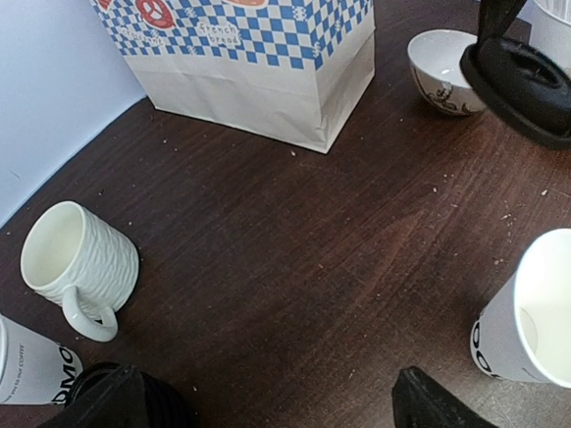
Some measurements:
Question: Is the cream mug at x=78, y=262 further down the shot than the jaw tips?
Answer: No.

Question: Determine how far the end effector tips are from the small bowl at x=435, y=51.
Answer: 390 millimetres.

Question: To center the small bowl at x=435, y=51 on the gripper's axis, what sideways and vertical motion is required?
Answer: Right 195 millimetres, up 133 millimetres.

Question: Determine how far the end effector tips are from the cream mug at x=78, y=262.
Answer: 222 millimetres.

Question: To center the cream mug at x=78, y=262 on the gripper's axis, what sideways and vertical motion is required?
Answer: Left 161 millimetres, down 50 millimetres.

